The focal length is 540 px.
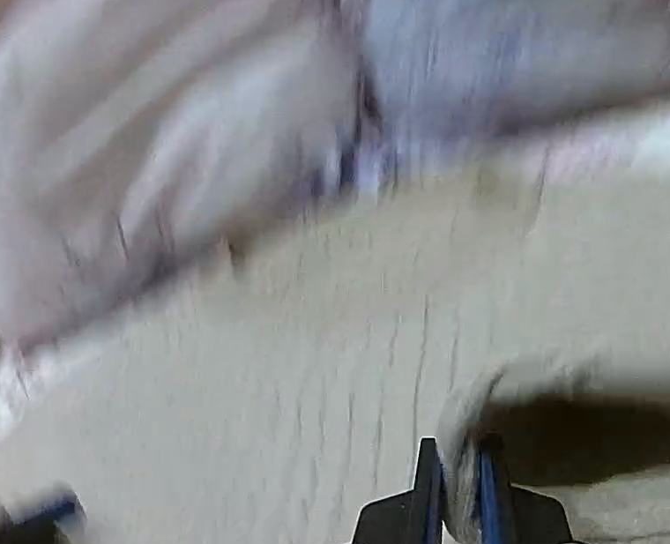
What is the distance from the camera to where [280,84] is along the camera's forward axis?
0.309m

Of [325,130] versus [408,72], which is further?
[325,130]

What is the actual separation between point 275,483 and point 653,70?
26.7 centimetres

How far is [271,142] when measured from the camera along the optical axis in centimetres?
31.5

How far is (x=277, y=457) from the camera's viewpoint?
20.2cm

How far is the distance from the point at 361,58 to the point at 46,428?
1.115 feet

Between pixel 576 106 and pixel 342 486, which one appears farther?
pixel 576 106

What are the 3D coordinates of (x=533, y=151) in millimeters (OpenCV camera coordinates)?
(100, -64, 262)

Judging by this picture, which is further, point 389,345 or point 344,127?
point 344,127

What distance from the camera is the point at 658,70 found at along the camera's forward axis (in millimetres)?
234

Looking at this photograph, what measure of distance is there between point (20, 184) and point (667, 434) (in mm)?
416

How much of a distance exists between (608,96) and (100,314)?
0.418 metres

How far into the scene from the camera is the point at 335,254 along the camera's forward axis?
0.927 ft

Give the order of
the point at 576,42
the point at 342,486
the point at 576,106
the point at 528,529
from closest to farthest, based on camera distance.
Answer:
the point at 528,529 → the point at 342,486 → the point at 576,42 → the point at 576,106

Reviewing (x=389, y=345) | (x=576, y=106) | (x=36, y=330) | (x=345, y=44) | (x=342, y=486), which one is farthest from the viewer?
(x=36, y=330)

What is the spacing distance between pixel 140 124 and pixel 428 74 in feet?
0.595

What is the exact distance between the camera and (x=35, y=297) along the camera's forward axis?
1.411ft

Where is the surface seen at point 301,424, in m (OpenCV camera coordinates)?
(-0.014, 0.059, 0.207)

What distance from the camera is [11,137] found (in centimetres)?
33.7

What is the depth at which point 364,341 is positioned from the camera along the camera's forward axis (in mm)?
220

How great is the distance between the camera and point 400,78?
29.2 cm

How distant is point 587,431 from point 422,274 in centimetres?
12.2

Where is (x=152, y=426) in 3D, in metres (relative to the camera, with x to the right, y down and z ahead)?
(-0.099, 0.077, 0.268)
